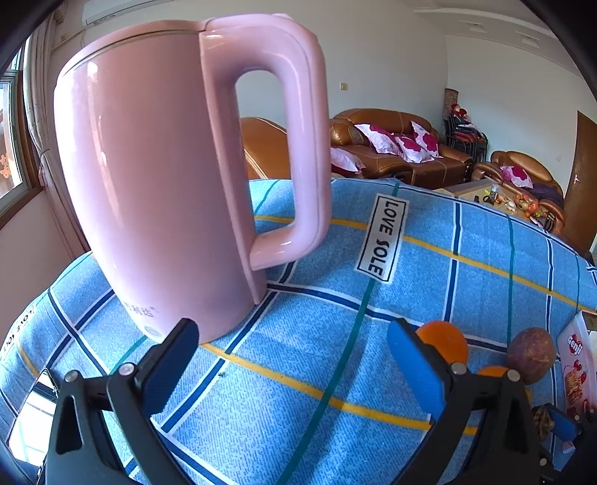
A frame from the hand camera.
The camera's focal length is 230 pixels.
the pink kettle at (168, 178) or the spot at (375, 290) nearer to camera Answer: The pink kettle at (168, 178)
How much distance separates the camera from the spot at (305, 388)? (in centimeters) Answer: 12.6 centimeters
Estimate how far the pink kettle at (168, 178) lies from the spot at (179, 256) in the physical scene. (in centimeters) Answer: 4.5 centimeters
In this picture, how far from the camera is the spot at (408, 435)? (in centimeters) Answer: 9.4 centimeters
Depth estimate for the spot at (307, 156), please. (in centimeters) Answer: 11.4 centimeters
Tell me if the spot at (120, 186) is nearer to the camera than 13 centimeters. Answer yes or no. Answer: Yes
